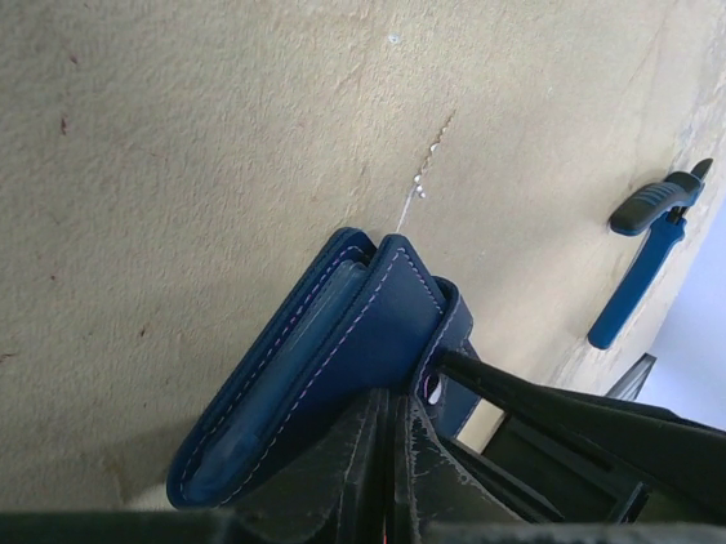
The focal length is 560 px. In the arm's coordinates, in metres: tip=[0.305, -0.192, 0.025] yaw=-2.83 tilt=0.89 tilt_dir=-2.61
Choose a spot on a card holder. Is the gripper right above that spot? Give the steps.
Card holder: at (370, 316)
Spot straight below the gripper: (336, 369)
Gap right in the image ≈ 0.001 m
Gap up in the image ≈ 0.027 m
Image right, in the arm's axes = (cos(yaw), sin(yaw)) = (cos(-2.83), sin(-2.83)) = (-0.952, -0.307)
Image up, in the arm's axes = (-sin(yaw), cos(yaw)) = (0.307, -0.952)
Move = gap right × image right + gap up × image up = 0.001 × (-0.952, -0.307) + 0.027 × (0.307, -0.952) = (0.007, -0.026) m
Target = tip + move = (0.305, -0.192) + (0.007, -0.026) = (0.312, -0.218) m
Length of the move = √(0.007² + (-0.026)²) = 0.027 m
Lined up (within 0.02 m)? 0.027 ≥ 0.02, so no
